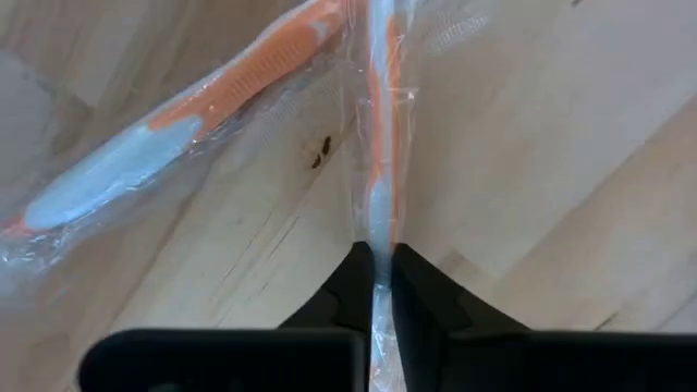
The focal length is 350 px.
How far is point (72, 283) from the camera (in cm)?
10.8
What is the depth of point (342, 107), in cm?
8.9
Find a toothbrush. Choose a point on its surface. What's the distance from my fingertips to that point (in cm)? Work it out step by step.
Where the fingertips would meet: at (382, 258), depth ≈ 10.9 cm
Toothbrush: at (148, 145), depth ≈ 9.2 cm
Ahead = object depth - fingertip depth = 9.2 - 10.9 = -1.7 cm
Right of the fingertips ≈ -6.3 cm
Down from the fingertips ≈ -3.2 cm
Total distance = √(ahead² + right² + down²) = √((-1.7)² + (-6.3)² + (-3.2)²) = 7.3 cm
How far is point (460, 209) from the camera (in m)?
0.098
